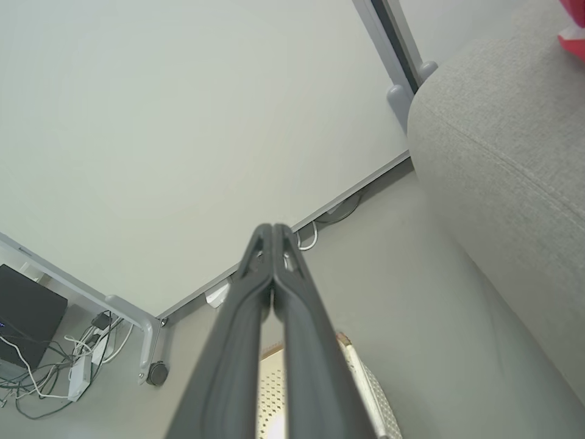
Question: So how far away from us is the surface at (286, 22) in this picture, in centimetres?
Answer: 54.2 cm.

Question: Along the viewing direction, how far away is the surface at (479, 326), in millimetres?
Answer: 487 mm.

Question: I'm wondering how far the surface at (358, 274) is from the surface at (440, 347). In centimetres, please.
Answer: 23.0 cm.

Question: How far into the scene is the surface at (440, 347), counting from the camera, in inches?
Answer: 19.6 in.

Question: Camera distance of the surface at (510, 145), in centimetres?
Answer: 25.1 cm.

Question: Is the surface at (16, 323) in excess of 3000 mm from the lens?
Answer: No.

